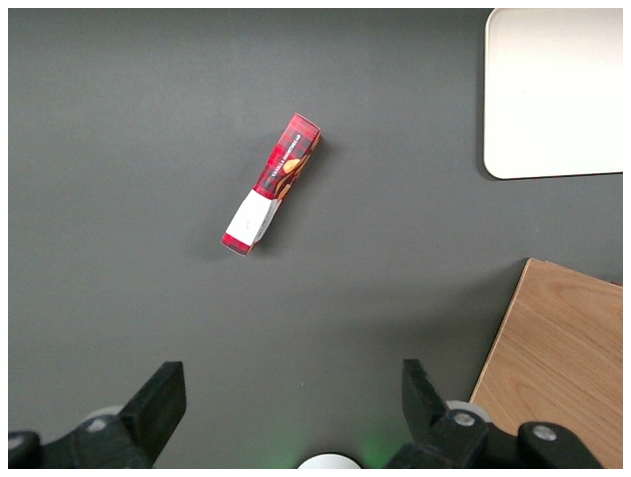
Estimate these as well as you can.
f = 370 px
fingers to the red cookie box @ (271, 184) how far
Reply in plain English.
About 14.8 in straight-line.

